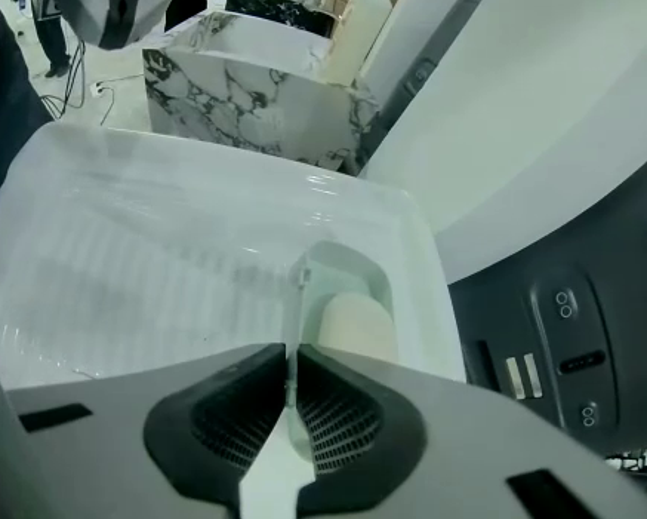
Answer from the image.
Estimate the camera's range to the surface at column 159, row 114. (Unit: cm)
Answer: About 32.7 centimetres.
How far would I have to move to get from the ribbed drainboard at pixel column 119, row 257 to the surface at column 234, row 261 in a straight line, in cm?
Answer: Roughly 10.8 centimetres in a straight line.
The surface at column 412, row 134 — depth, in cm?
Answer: Somewhere near 29.9 centimetres.
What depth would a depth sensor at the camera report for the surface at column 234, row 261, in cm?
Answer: Around 20.7 centimetres.
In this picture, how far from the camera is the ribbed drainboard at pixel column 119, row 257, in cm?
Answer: Its depth is about 15.1 centimetres.
